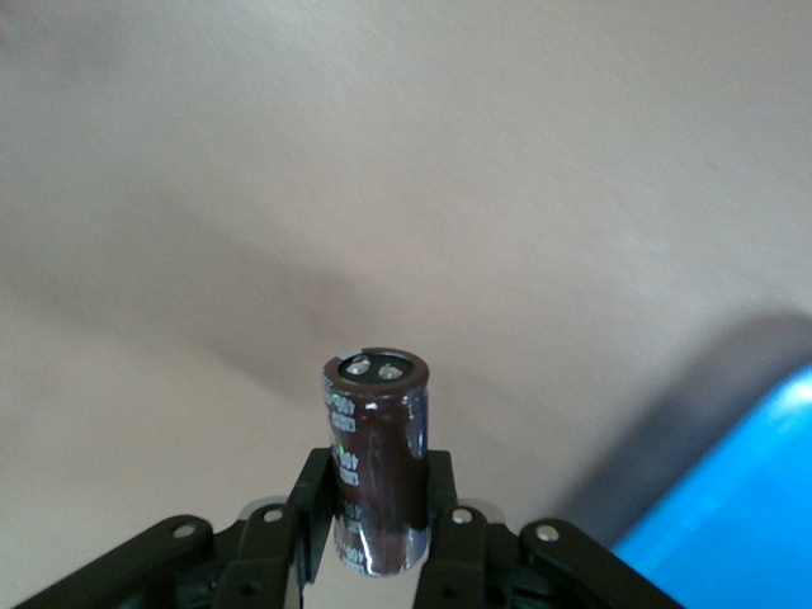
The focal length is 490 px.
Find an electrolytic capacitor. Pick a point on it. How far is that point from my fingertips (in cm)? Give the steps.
Where the fingertips would meet: pixel (379, 495), depth ≈ 16.4 cm
Electrolytic capacitor: pixel (377, 444), depth ≈ 12.7 cm
Forward = object depth - fingertip depth = 12.7 - 16.4 = -3.7 cm
Right of the fingertips ≈ 0.2 cm
Down from the fingertips ≈ -2.7 cm
Straight-line distance = sqrt(forward^2 + right^2 + down^2) = sqrt((-3.7)^2 + 0.2^2 + (-2.7)^2) = 4.6 cm
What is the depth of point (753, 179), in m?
0.190
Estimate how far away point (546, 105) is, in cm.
18.6
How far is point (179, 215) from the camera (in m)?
0.204
